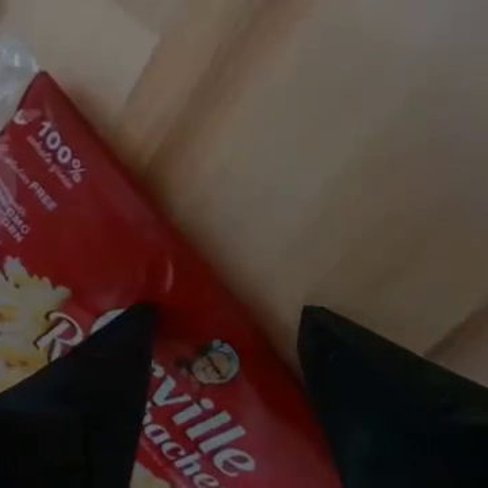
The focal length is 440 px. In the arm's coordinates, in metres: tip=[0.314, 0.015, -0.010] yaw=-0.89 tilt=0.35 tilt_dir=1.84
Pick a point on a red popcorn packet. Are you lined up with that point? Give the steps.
Red popcorn packet: at (45, 246)
Spot straight below the gripper: (232, 325)
Error right in the picture ≈ -0.041 m
Error up in the picture ≈ 0.021 m
Picture right, in the arm's axes = (cos(yaw), sin(yaw)) = (cos(-0.89), sin(-0.89)) = (0.629, -0.777)
Picture up, in the arm's axes = (-sin(yaw), cos(yaw)) = (0.777, 0.629)
Move = error right × picture right + error up × picture up = -0.041 × (0.629, -0.777) + 0.021 × (0.777, 0.629) = (-0.009, 0.045) m
Goal = tip + move = (0.314, 0.015) + (-0.009, 0.045) = (0.305, 0.060) m
Distance to move = √((-0.009)² + 0.045²) = 0.046 m
Lined up (within 0.02 m)? 0.046 ≥ 0.02, so no
